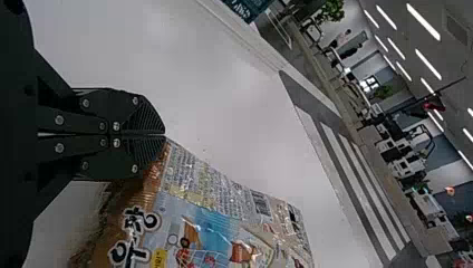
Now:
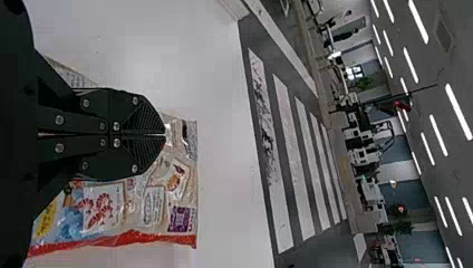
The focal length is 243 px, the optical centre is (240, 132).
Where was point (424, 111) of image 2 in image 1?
[460, 106]
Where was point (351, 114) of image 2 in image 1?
[380, 125]
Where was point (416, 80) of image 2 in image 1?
[439, 78]
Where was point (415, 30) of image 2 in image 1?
[422, 30]
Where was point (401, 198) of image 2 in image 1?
[463, 205]
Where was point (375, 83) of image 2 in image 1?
[394, 89]
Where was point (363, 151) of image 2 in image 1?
[403, 161]
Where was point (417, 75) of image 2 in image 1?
[438, 72]
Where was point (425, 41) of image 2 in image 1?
[437, 38]
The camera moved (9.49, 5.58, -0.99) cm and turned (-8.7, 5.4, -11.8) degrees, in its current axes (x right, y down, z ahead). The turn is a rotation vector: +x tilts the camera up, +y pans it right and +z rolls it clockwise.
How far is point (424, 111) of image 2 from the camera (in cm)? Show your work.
Match in image 1: (460, 106)
Lens distortion: small
With the camera's turn undone = (460, 106) rotated by (8.7, -5.4, 11.8) degrees = (428, 113)
Disparity in x = 428 - 424 = 4 px, too small to triangulate
Depth by eye ≈ 765.5 cm
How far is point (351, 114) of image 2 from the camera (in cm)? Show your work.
Match in image 1: (380, 125)
Lens distortion: small
With the camera's turn undone = (380, 125) rotated by (8.7, -5.4, 11.8) degrees = (354, 115)
Disparity in x = 354 - 351 = 3 px, too small to triangulate
Depth by eye ≈ 857.1 cm
